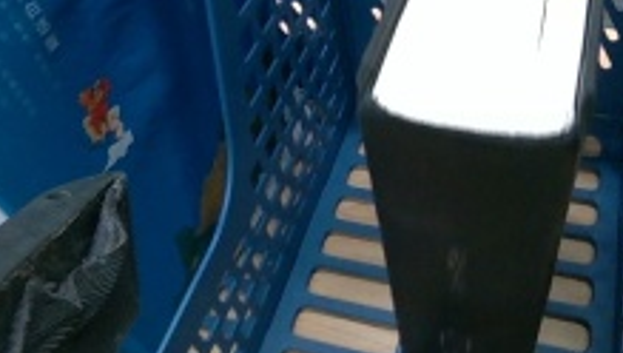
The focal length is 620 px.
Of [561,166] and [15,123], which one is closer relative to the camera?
[561,166]

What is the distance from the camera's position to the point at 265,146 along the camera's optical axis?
0.934 ft

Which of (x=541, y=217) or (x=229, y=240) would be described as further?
(x=229, y=240)

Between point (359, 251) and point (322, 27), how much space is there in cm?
12.0

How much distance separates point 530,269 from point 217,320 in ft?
0.54

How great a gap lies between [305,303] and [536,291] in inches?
7.71

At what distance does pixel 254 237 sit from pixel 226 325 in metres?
0.04

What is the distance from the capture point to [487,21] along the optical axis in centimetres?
11.5

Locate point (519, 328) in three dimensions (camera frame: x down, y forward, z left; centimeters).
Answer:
(3.6, 14.6, -5.0)

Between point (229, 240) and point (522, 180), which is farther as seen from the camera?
point (229, 240)

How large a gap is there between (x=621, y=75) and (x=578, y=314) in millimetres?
123

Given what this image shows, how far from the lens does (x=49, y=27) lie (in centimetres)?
19.9

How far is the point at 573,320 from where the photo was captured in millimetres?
289

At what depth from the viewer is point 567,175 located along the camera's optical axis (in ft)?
0.34

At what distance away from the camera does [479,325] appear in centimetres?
14.6

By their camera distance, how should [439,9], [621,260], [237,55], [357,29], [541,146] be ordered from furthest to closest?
[357,29]
[621,260]
[237,55]
[439,9]
[541,146]

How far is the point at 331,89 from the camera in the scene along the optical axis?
34.6 cm

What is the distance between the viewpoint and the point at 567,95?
0.10 metres

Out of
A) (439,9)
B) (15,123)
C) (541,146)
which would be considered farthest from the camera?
(15,123)

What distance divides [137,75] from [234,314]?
112 millimetres

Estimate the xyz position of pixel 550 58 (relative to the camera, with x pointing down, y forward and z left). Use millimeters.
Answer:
(-21, 105, -42)

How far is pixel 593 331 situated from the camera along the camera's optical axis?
28.1 centimetres

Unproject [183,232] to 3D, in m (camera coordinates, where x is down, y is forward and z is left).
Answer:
(0.026, 0.293, 0.059)
